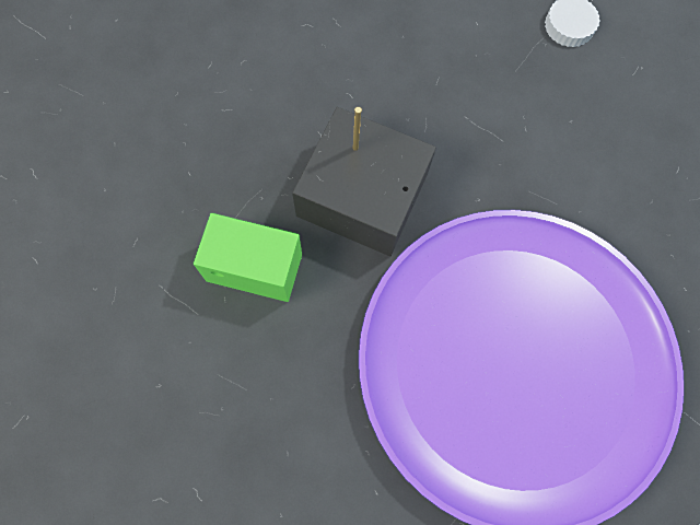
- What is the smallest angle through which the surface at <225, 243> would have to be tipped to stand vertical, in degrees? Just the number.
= 90
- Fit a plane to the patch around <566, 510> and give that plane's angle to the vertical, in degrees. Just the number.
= 64
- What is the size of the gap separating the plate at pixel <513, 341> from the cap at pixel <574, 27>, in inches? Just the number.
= 7
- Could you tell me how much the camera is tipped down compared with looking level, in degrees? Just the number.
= 73
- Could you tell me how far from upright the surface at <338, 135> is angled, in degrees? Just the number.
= 90
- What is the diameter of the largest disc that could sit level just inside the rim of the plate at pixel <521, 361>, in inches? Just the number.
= 9
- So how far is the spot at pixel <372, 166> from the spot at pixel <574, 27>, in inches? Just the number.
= 10
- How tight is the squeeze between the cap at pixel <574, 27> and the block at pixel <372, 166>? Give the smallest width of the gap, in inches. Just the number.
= 7
